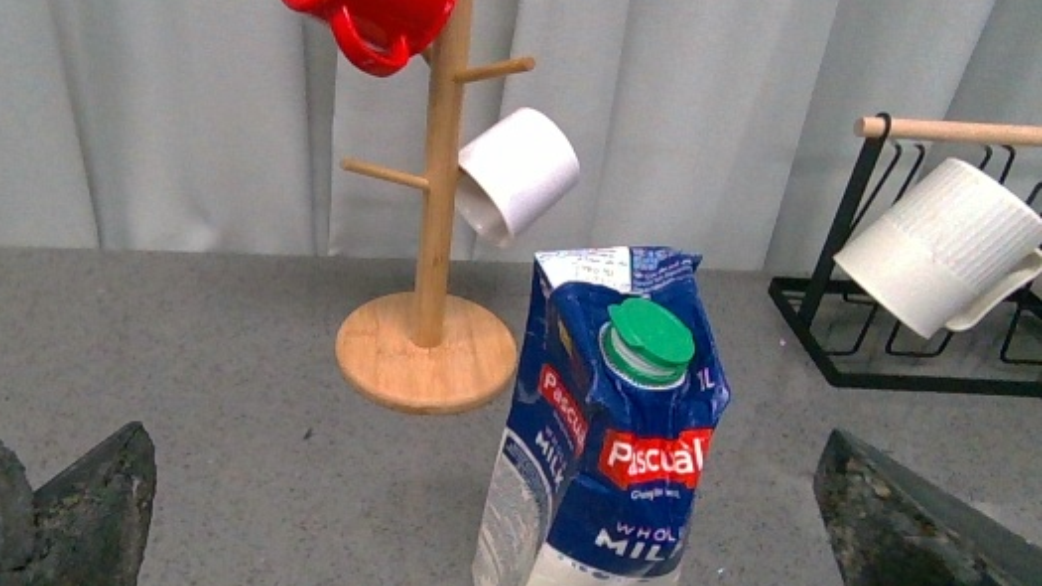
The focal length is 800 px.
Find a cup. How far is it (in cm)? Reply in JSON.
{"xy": [951, 247], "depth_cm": 50.2}
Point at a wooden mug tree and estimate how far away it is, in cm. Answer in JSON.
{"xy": [421, 350], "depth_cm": 56.3}
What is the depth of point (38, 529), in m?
0.075
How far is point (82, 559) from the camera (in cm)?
7.9
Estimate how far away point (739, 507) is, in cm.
47.5
